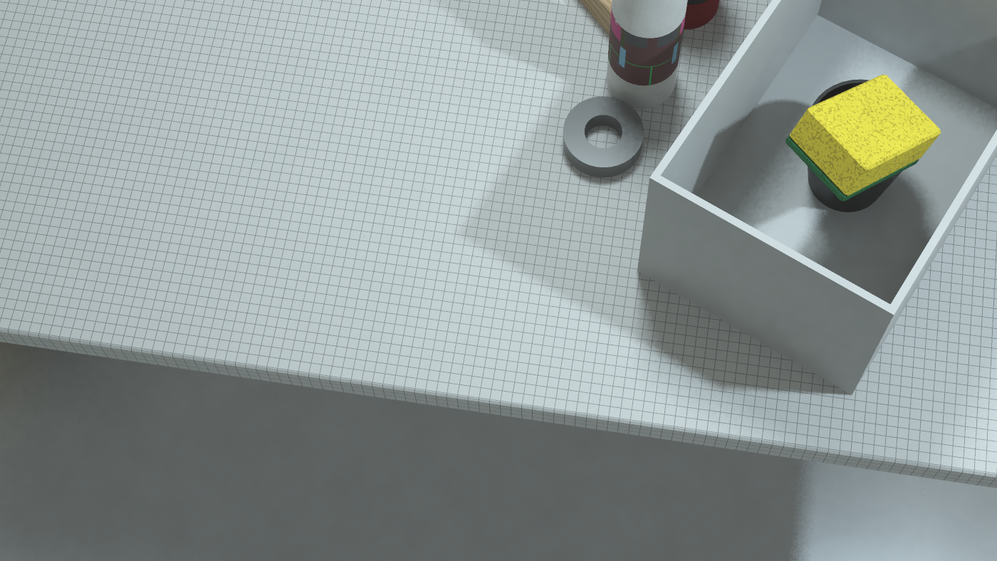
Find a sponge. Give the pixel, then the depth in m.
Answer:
(862, 137), 1.221 m

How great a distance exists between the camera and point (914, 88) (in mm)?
1413

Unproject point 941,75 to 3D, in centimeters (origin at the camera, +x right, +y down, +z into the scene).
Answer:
(38.0, -17.7, 141.1)

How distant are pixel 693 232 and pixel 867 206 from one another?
0.212 m

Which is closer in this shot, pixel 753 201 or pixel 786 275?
pixel 786 275

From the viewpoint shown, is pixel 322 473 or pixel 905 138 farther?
pixel 322 473

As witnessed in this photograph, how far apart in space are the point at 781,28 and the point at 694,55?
0.416ft

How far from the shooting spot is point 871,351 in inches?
48.08

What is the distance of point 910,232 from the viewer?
4.460ft

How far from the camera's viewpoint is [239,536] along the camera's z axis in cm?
190.0

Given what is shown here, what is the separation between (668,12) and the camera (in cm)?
128.4

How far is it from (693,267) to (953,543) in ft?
2.507

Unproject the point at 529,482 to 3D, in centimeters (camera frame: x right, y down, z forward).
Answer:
(3.6, 23.6, 191.7)

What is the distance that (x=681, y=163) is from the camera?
1245mm

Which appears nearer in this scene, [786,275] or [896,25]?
[786,275]

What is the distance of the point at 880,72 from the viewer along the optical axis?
1420 mm

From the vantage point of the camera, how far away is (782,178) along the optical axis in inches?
54.41

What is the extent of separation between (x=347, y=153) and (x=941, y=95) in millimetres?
511
